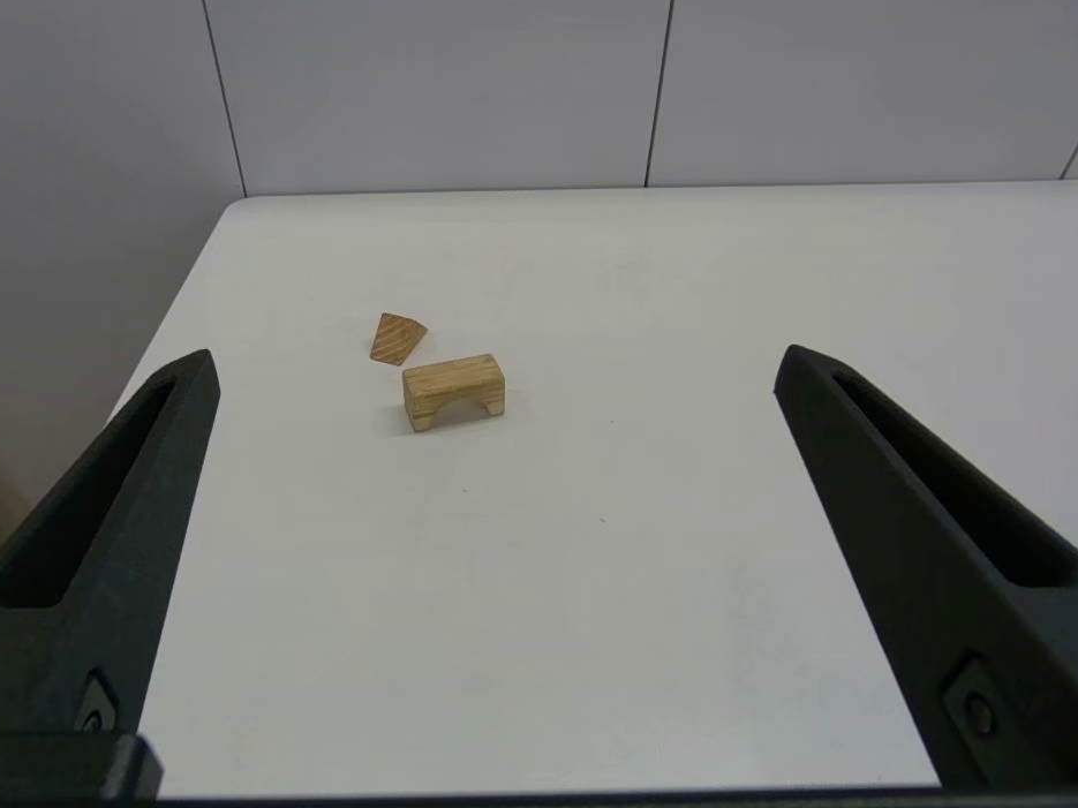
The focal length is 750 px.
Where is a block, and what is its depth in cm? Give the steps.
Position in the image: (460, 379)
Opposite edges: (405, 402), (504, 382)
Size in pixels = √((504 - 405)² + (402 - 382)²) = 101 px
Real size ≈ 6.3 cm
Distance = focal length × real size / size in pixels = 750 × 6.3 / 101 = 46.8 cm
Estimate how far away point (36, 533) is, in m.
0.083
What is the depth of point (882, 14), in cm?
62.1
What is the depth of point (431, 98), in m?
0.680
